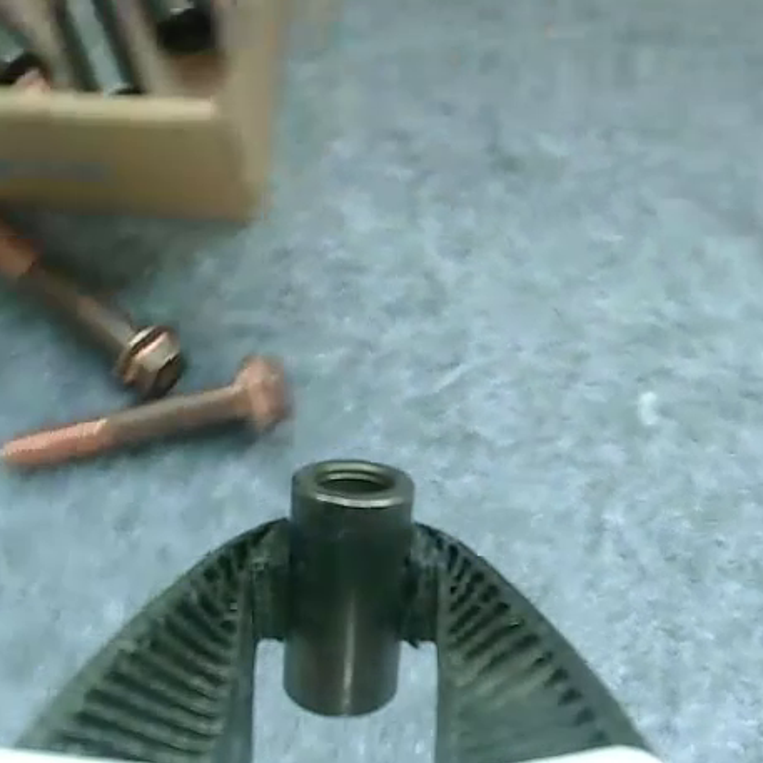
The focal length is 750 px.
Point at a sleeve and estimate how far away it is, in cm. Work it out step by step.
Location: (343, 638)
Edges: (341, 714), (355, 461)
Size in pixels = sqrt((355 - 341)^2 + (714 - 461)^2) = 253 px
Real size ≈ 3.7 cm
Depth = focal length * real size / size in pixels = 750 * 3.7 / 253 = 11.0 cm
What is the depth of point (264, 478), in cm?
19.8
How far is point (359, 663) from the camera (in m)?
0.108
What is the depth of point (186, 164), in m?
0.180
